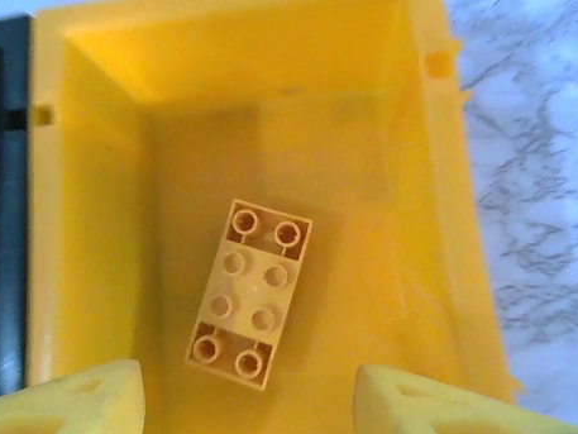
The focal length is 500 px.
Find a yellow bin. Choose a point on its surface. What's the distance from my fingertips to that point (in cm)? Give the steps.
Where the fingertips would meet: at (249, 388), depth: about 9.3 cm
Yellow bin: at (299, 94), depth: about 21.0 cm
Forward = object depth - fingertip depth = 21.0 - 9.3 = 11.7 cm
Right of the fingertips: about 2.2 cm
Down from the fingertips: about -7.9 cm
Straight-line distance = sqrt(forward^2 + right^2 + down^2) = sqrt(11.7^2 + 2.2^2 + (-7.9)^2) = 14.3 cm
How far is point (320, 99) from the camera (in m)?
0.21
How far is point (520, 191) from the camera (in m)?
0.19
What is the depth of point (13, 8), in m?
0.25
